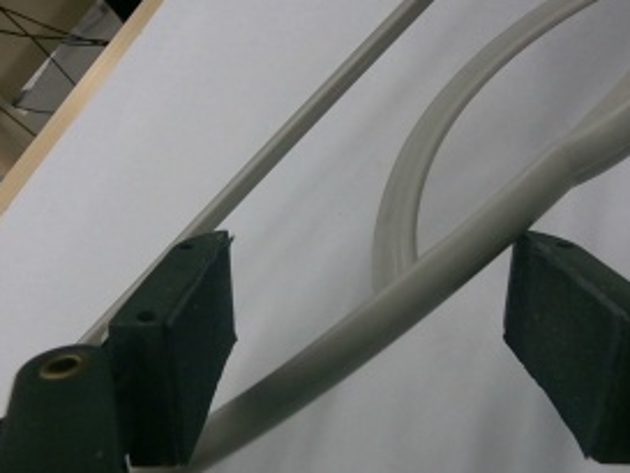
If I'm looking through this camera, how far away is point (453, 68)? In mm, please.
I'd say 258 millimetres.
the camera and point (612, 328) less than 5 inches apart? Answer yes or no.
yes
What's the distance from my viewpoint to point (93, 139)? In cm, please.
Maybe 39.2 centimetres.
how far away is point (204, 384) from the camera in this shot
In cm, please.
Approximately 8.6 centimetres.
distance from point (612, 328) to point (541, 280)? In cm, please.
About 2.0 centimetres, straight-line.
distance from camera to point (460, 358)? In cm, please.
Depth: 17.6 centimetres.
